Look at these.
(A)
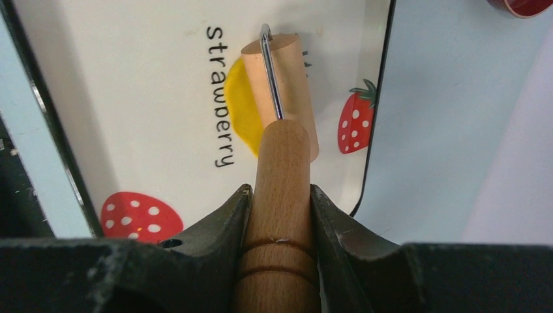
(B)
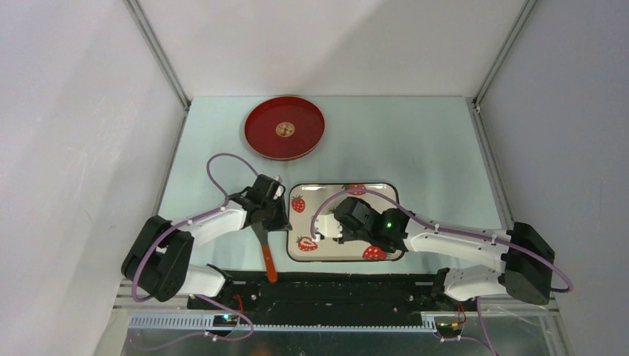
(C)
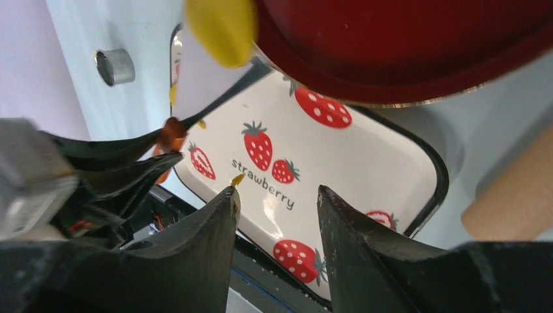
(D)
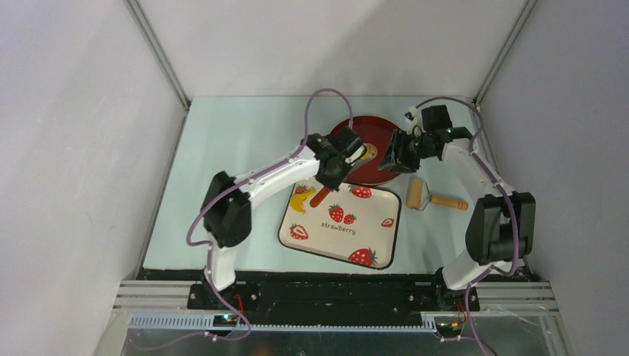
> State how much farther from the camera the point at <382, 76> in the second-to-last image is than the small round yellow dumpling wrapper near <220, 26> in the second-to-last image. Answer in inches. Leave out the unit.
3.2
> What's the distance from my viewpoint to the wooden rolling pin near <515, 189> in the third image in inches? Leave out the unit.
6.9
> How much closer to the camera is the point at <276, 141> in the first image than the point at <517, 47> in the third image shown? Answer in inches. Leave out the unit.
1.4
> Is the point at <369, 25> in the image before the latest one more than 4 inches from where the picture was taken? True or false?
True
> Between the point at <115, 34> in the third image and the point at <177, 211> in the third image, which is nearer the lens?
point at <115, 34> in the third image
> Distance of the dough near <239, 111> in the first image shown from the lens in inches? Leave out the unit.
8.6
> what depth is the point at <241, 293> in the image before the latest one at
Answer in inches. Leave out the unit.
21.1
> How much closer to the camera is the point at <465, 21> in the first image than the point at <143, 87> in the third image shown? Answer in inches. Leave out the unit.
5.5
